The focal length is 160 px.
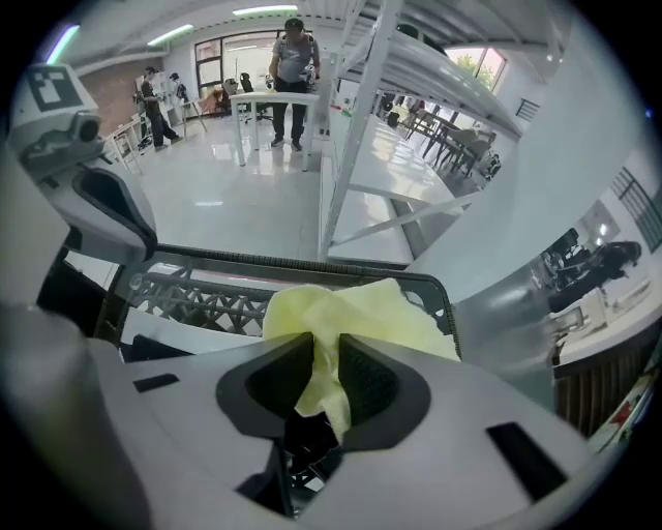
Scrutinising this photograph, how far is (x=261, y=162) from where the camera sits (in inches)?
63.01

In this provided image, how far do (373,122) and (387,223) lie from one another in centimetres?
126.6

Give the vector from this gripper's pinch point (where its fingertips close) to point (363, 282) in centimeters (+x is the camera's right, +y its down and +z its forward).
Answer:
(6.5, -1.5, 14.1)

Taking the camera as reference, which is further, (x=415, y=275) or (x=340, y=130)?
(x=340, y=130)

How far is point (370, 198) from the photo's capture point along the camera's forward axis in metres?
1.203

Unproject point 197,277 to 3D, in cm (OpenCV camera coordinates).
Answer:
(-21.0, 3.2, 20.7)

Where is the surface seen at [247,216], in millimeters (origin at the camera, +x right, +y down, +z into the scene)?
(-633, -328, 1133)

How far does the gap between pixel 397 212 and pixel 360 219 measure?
360 millimetres

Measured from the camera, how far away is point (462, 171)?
2.224 meters

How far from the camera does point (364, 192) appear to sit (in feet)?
1.616

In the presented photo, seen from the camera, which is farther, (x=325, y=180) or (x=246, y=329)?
(x=325, y=180)

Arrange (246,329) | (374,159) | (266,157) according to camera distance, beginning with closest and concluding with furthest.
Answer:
(246,329)
(374,159)
(266,157)

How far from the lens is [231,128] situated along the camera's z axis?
220.0 centimetres

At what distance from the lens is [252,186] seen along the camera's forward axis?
133.5 cm

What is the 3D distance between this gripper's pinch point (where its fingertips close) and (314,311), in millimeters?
16

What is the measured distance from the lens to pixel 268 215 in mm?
1168

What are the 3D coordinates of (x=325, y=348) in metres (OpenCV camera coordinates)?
(-0.002, 0.068, 0.108)

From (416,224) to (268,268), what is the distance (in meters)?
1.012

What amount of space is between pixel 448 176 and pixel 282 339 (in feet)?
10.886

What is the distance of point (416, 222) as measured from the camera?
939 mm

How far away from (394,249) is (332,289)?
815mm

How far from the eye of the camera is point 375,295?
0.483 ft

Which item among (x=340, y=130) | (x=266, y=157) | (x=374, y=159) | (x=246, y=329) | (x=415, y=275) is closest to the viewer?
(x=246, y=329)

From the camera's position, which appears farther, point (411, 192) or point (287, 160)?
point (287, 160)

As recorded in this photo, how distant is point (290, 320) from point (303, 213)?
1.199m

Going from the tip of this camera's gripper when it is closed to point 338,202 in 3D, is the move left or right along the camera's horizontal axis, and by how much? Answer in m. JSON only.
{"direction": "right", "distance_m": 0.041}

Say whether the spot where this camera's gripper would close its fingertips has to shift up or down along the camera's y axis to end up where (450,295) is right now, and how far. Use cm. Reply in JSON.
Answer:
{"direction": "down", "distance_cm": 11.3}
